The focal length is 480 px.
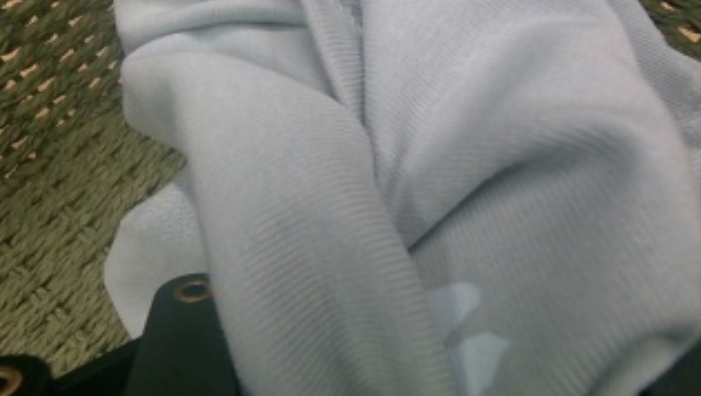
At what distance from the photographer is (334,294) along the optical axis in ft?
0.200

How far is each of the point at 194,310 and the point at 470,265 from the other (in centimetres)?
4.1

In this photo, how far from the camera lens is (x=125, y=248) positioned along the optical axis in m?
0.113

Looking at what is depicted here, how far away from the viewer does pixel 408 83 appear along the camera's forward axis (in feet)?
0.238

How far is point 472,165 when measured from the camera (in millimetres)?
67

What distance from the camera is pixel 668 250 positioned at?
2.25 inches

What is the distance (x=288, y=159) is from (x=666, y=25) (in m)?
0.191

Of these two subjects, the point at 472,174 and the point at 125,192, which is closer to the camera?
the point at 472,174

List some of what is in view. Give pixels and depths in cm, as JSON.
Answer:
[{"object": "cloth", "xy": [452, 145], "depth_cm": 6.8}, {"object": "basket floor", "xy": [7, 256], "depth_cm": 17.2}]

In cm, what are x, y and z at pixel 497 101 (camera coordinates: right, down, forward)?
(2.0, -1.4, 6.7)

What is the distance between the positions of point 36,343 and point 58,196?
52mm

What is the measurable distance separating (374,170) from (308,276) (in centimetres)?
2.0

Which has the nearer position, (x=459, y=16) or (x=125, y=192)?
(x=459, y=16)

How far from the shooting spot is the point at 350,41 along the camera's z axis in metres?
0.079

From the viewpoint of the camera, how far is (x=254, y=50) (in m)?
0.085

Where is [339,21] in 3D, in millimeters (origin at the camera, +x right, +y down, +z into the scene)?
(-2, -30, 80)

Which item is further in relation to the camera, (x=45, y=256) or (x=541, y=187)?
(x=45, y=256)

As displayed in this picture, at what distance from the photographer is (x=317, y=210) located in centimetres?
6.3
